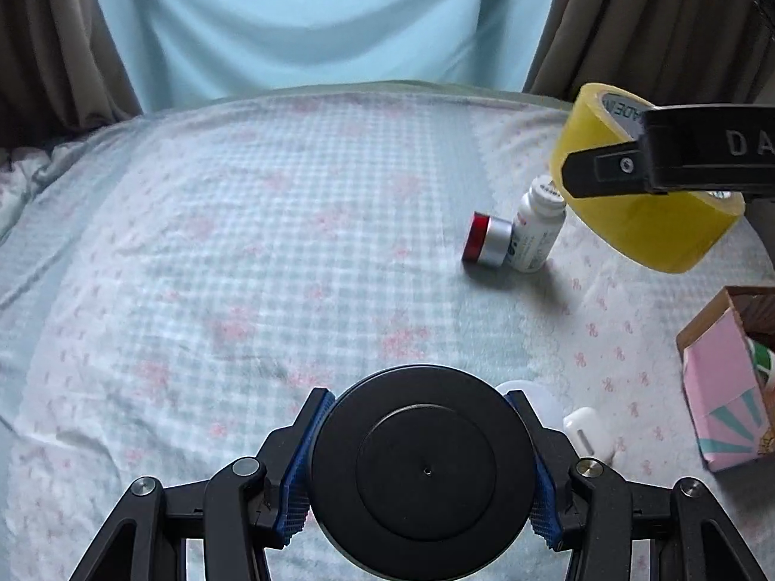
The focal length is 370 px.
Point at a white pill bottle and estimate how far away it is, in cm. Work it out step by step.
Position in the image: (539, 218)
Edge pixels: (515, 215), (558, 233)
Size in pixels = sqrt((558 - 515)^2 + (233 - 215)^2) = 47 px
Actual size: about 4.6 cm
Depth = focal length * actual size / size in pixels = 370 * 4.6 / 47 = 36.2 cm
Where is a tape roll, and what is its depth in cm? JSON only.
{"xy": [669, 231], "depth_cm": 11.5}
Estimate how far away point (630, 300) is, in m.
0.38
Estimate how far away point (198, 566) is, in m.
0.20
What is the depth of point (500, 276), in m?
0.39
